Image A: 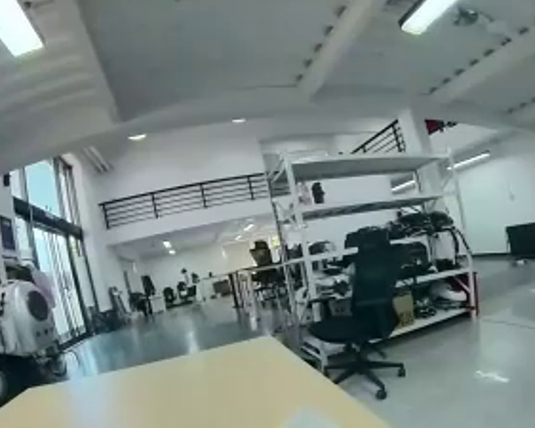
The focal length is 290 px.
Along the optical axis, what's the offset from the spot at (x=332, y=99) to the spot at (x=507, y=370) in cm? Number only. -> -183
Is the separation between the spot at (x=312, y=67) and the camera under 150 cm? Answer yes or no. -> No.
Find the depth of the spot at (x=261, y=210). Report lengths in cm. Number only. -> 536
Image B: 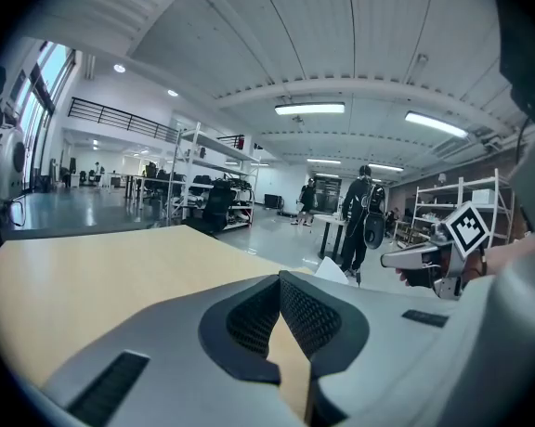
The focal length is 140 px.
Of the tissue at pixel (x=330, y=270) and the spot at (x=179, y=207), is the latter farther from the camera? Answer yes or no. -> Yes.
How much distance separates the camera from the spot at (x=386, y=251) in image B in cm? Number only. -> 287
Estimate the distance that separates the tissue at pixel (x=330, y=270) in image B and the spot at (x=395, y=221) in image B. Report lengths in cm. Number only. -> 612
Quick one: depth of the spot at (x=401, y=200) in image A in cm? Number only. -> 283
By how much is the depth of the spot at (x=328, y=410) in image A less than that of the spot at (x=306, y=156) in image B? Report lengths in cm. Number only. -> 408
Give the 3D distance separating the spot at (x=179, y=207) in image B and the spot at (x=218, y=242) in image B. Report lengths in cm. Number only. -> 178
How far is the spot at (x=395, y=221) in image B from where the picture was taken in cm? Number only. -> 414
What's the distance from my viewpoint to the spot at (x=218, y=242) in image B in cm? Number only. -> 70
